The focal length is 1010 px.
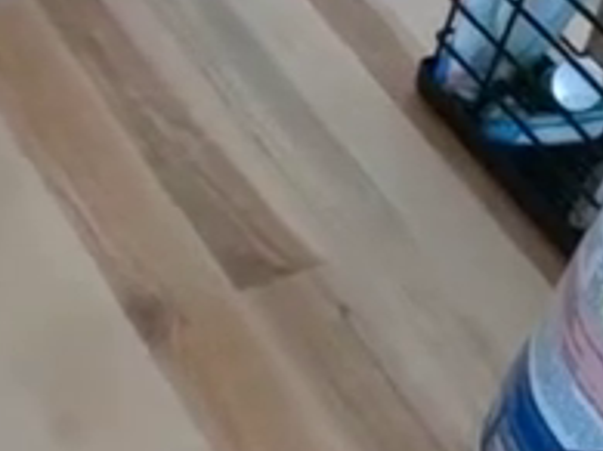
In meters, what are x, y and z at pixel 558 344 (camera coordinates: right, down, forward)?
(0.077, 0.036, 0.294)

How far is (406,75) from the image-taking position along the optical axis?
531 millimetres

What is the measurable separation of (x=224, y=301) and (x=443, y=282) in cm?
9.6

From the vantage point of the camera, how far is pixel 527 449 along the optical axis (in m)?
0.314

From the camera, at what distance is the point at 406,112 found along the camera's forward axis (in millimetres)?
508

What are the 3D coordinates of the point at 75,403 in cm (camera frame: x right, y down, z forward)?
(-7.5, 6.2, 35.9)

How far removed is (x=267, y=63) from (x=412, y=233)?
0.121 m

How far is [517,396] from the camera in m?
0.322

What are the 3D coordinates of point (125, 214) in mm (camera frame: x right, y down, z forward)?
(-68, -3, 424)

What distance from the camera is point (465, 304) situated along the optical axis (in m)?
0.425

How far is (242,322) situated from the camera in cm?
39.6

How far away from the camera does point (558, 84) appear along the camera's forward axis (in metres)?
0.436

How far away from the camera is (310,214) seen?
0.446m

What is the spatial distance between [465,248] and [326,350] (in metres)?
0.092

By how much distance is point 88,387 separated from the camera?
36.4 centimetres
